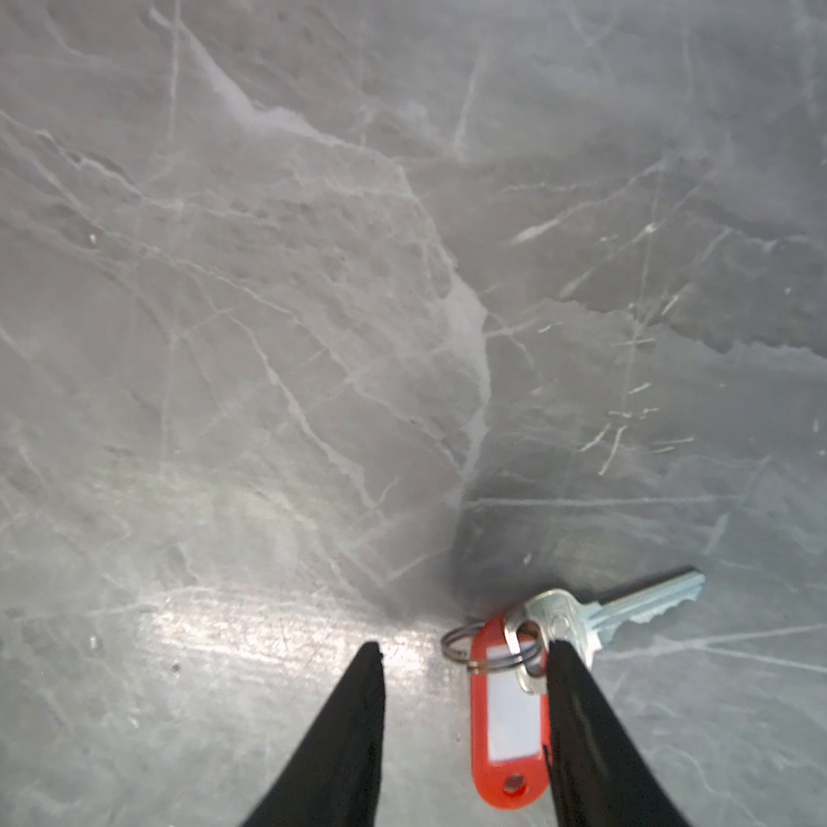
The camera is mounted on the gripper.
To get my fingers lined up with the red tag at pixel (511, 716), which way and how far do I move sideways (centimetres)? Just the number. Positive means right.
1.3
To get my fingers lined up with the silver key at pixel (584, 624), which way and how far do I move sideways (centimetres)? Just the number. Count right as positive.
3.2
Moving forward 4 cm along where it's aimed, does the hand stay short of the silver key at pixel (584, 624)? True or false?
False.
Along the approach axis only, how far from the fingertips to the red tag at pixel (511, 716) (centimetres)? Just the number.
1.0
